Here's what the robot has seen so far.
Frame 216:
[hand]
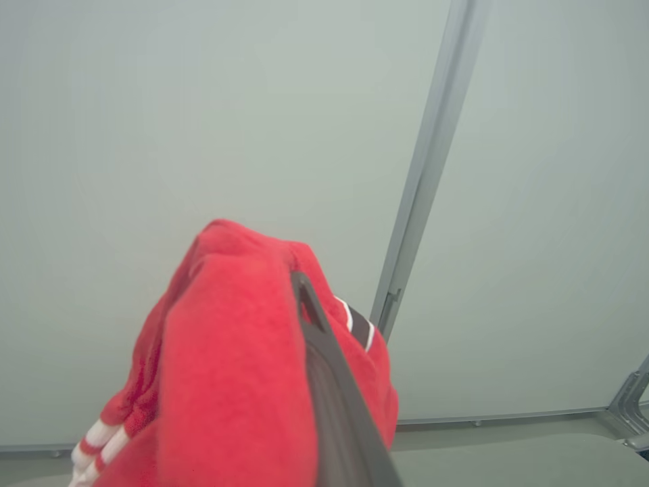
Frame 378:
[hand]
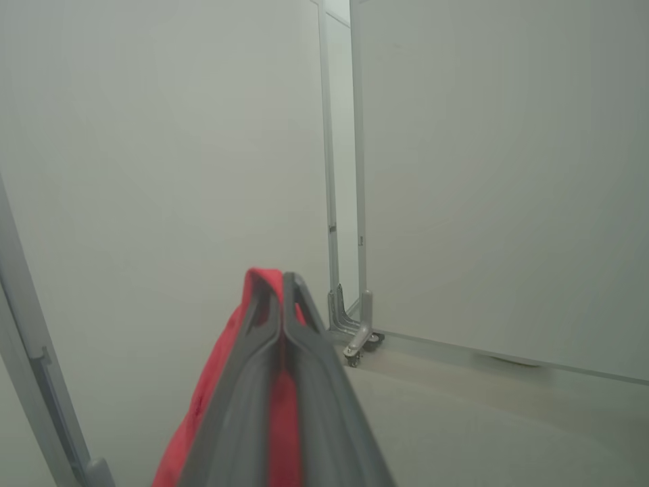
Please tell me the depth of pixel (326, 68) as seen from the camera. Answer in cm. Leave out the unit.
107.2
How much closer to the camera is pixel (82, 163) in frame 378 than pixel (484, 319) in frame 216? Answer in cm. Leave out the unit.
37.1
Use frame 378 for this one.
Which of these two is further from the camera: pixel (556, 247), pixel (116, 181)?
pixel (556, 247)
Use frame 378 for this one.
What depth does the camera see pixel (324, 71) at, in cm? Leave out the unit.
107.8
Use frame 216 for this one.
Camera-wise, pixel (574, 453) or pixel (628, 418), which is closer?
pixel (574, 453)
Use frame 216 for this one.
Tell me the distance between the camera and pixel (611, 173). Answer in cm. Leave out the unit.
77.6
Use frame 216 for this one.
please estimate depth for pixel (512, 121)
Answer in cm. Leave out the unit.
65.3
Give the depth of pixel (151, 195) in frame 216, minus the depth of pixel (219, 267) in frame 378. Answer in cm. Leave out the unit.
-30.2
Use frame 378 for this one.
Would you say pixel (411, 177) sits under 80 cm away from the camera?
Nope.
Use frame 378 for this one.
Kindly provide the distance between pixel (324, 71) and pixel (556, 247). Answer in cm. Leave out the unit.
85.2
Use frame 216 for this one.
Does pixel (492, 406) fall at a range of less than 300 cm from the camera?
Yep.
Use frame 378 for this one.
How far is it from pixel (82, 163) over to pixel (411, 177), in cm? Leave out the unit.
86.6
